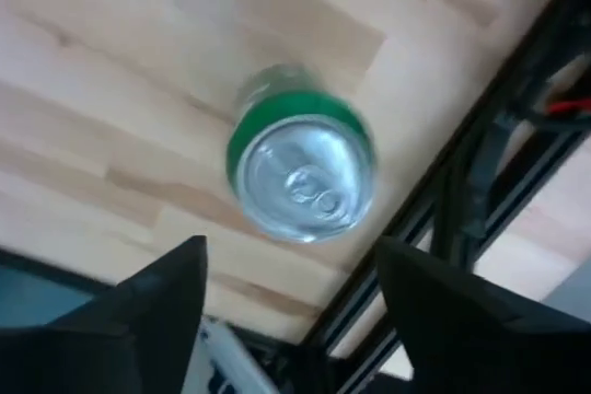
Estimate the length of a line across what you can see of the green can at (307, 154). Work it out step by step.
Actual size ≈ 5.9 cm
Opposite edges: (228, 141), (375, 166)
Size in pixels = √((375 − 228)² + (166 − 141)²) = 149 px
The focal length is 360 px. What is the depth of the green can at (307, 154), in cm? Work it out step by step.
Depth = focal length × actual size ÷ size in pixels = 360 × 5.9 ÷ 149 = 14.3 cm
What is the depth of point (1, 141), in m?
0.25
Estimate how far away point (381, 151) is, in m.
0.27
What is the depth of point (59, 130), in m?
0.25
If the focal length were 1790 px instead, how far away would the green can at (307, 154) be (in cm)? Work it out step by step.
Depth = focal length × actual size ÷ size in pixels = 1790 × 5.9 ÷ 149 = 70.9 cm
